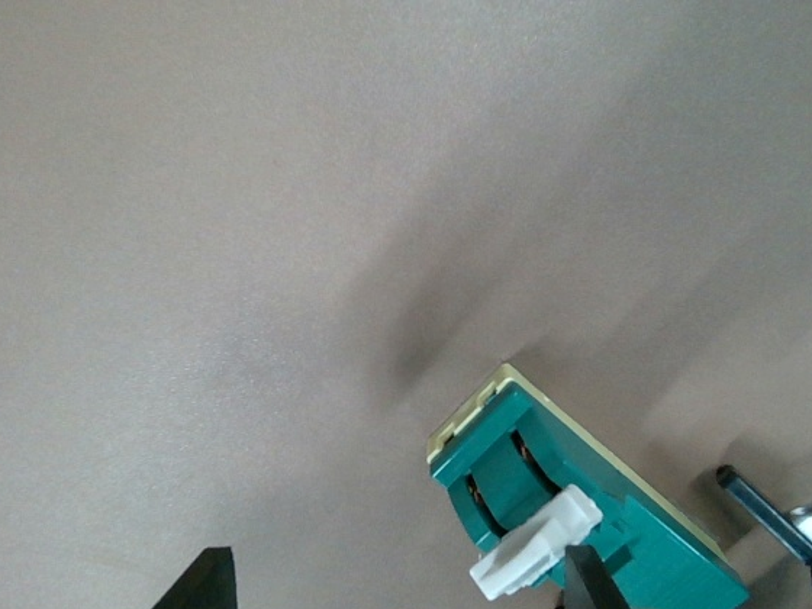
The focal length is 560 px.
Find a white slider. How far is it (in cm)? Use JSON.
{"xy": [537, 544], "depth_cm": 15.8}
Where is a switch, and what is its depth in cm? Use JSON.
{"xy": [606, 514], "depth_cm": 17.2}
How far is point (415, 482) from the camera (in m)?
0.224
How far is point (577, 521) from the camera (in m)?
0.155
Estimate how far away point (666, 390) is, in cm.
20.9
